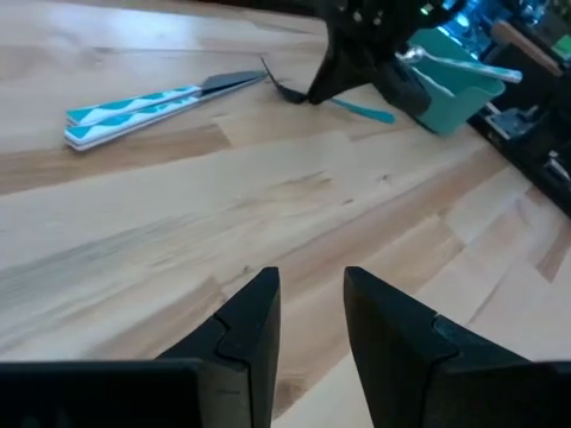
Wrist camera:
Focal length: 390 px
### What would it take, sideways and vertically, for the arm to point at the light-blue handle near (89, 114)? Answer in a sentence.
The horizontal and vertical correction to target the light-blue handle near (89, 114) is 134 mm to the left and 33 mm up.

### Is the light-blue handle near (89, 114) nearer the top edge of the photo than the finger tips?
Yes.

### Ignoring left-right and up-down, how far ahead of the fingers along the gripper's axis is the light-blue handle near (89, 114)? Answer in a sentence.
The approach depth from the fingertips to the light-blue handle near (89, 114) is about 164 mm.

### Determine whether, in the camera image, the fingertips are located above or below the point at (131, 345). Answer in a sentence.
The fingertips appear above the point at (131, 345) in the camera image.

